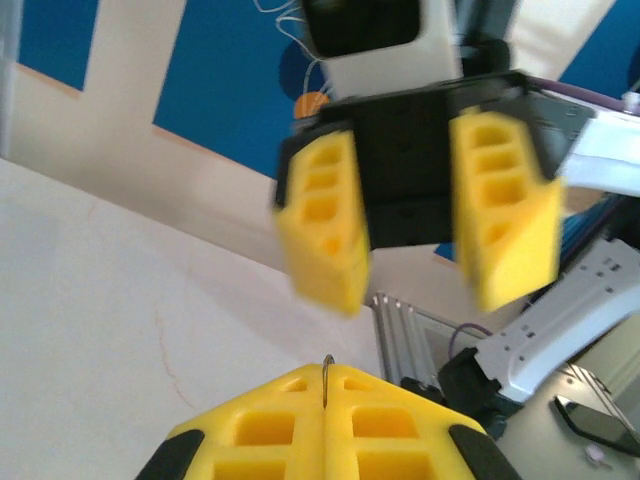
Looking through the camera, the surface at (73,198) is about 59.6 cm away.
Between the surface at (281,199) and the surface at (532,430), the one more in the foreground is the surface at (281,199).
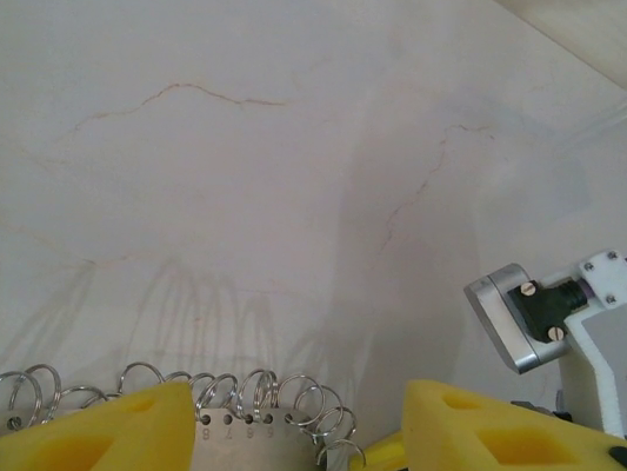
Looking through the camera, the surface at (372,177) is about 31.3 cm away.
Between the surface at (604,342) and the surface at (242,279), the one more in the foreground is the surface at (242,279).
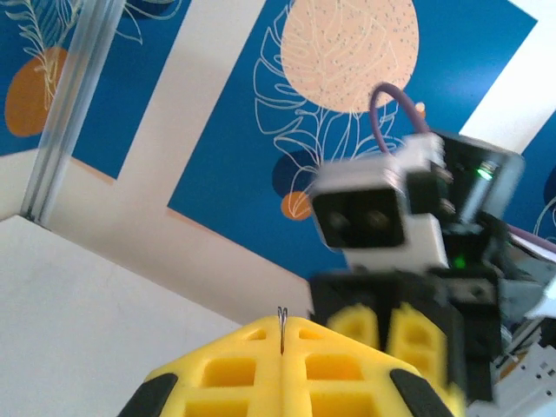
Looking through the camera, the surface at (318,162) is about 65.3 cm away.
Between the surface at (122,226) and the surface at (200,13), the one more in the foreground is the surface at (200,13).
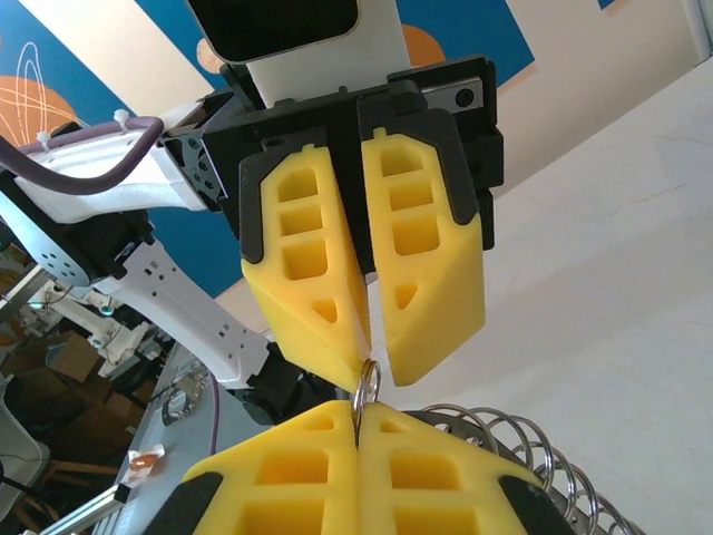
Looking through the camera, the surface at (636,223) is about 49.8 cm away.
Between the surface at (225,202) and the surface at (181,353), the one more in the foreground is the surface at (225,202).
